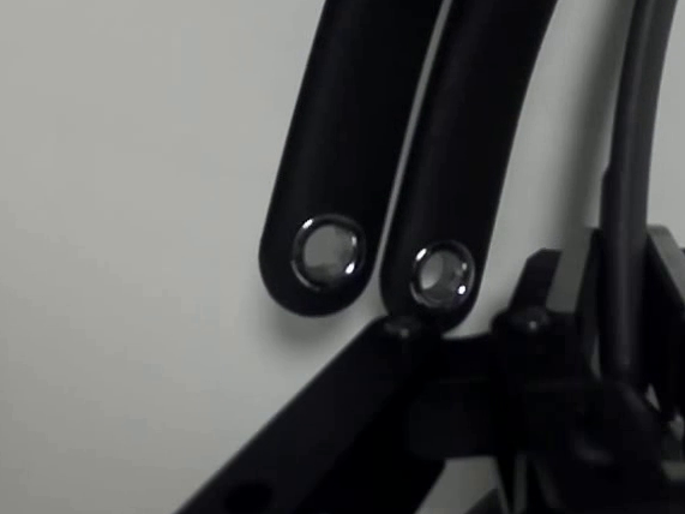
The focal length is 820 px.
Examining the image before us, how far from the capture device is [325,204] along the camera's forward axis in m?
0.16

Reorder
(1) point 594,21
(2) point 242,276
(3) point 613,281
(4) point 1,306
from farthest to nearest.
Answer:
(4) point 1,306, (2) point 242,276, (1) point 594,21, (3) point 613,281

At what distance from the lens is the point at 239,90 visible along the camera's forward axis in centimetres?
20.9

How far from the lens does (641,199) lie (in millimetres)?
153

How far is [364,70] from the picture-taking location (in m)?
0.16

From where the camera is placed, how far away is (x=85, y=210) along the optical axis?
22.6 cm

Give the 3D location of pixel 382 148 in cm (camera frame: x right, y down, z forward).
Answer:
(0.8, -2.2, 16.3)

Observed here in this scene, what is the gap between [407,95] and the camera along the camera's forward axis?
0.535 ft

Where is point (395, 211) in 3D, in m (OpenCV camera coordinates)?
(0.011, -0.009, 0.168)

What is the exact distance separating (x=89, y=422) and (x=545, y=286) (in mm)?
134

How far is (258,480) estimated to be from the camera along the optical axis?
3.93 inches

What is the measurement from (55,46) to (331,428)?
16.1cm

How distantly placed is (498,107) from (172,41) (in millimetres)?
93

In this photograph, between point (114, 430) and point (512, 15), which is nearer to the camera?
point (512, 15)

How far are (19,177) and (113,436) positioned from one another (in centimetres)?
7.3

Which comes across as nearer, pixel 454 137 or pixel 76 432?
pixel 454 137

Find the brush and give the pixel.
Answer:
[643, 83]

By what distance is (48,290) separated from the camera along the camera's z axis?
0.23 m
